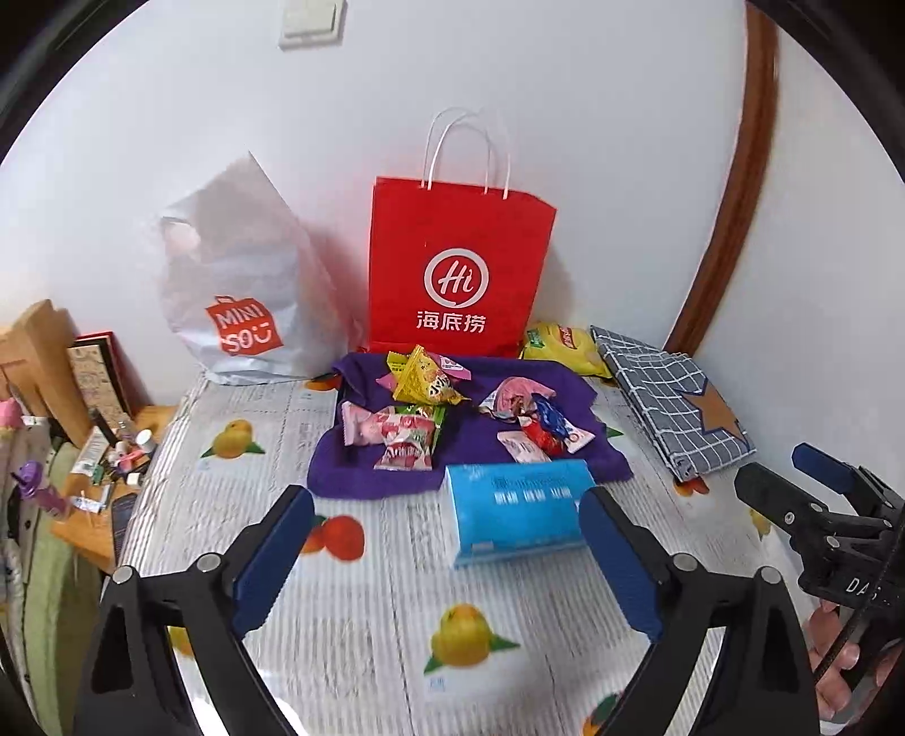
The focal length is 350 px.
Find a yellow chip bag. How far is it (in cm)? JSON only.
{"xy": [422, 381], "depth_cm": 38.7}
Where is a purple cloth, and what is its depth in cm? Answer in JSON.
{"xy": [340, 471], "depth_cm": 33.0}
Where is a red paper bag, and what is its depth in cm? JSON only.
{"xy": [457, 254], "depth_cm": 41.6}
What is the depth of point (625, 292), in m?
0.613
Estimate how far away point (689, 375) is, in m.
0.594
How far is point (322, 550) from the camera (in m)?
0.298
